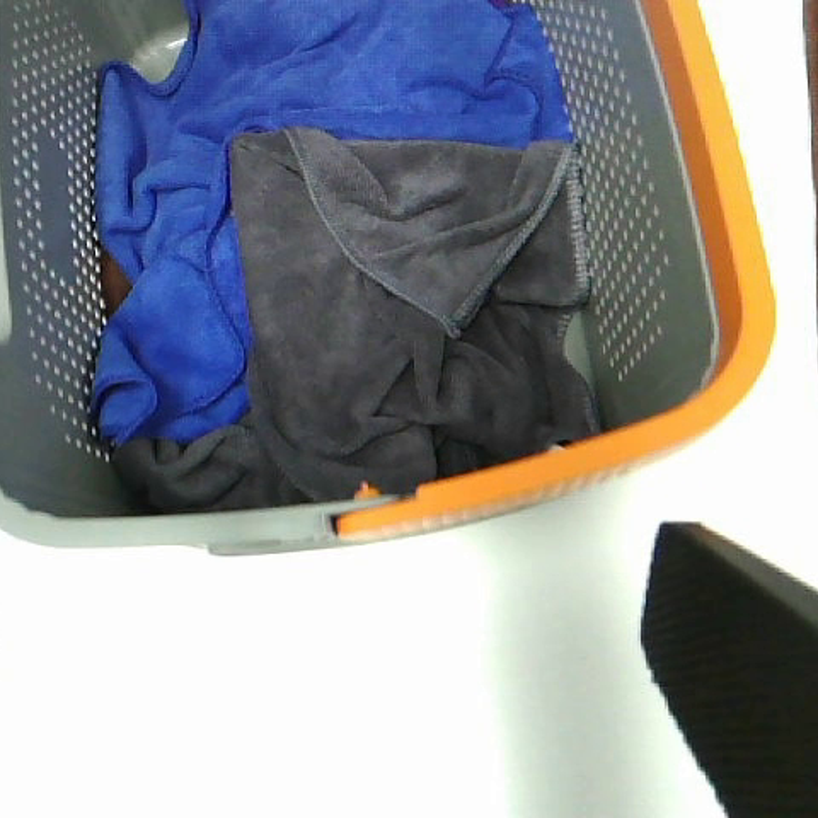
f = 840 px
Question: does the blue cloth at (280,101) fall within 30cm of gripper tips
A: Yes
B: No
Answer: B

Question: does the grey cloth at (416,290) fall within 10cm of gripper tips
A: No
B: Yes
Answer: A

